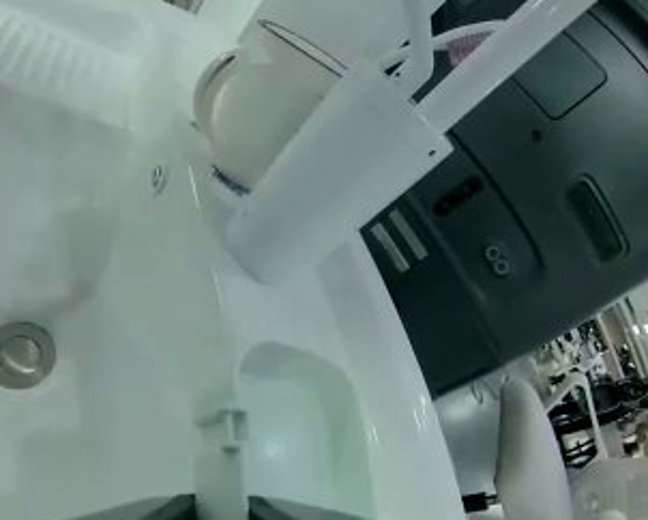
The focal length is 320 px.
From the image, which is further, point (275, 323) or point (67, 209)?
point (67, 209)

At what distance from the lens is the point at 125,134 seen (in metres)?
0.27

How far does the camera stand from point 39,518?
0.363 ft

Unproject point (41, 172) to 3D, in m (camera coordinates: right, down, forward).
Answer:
(-0.250, -0.099, 0.232)

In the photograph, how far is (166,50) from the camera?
0.32m

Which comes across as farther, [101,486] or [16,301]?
[16,301]

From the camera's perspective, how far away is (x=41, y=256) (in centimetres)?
22.0

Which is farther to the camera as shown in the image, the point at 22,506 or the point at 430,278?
the point at 430,278

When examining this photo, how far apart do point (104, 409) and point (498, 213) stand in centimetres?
57.8

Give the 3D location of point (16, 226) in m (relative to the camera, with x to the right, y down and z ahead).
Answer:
(-0.268, -0.048, 0.212)

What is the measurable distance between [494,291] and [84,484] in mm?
592

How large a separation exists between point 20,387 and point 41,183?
19.3 cm

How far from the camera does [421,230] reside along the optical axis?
1.909 feet

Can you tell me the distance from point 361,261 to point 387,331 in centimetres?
5.1

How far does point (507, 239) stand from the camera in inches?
20.30

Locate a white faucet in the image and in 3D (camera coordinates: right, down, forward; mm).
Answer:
(335, 155), at (6, -45, 147)

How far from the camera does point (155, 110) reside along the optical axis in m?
0.27

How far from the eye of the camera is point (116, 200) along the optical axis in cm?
26.3
